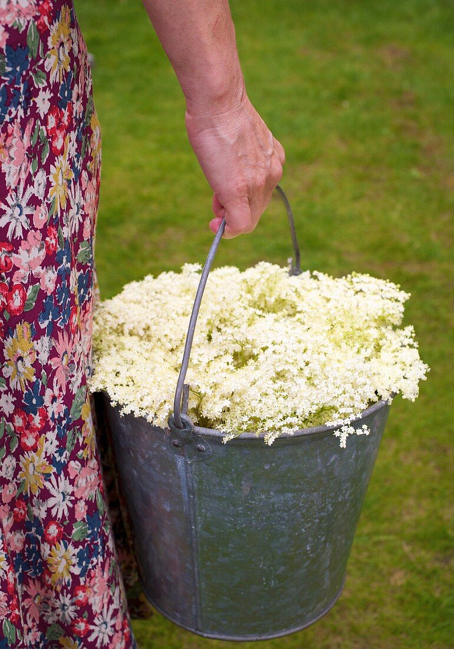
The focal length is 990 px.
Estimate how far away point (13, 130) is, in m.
0.826
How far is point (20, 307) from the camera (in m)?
0.861
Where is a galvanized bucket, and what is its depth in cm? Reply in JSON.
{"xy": [242, 516], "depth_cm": 96.7}
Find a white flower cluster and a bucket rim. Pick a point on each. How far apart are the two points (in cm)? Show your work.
White flower cluster: at (256, 347), depth: about 99.5 cm
Bucket rim: at (280, 436), depth: about 90.9 cm
Gap in the image plane: about 8.2 cm
Depth gap = 99.5 - 90.9 = 8.6 cm
Distance = sqrt(gap in the image plane^2 + depth gap^2) = sqrt(8.2^2 + 8.6^2) = 11.9 cm
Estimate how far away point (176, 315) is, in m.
1.054
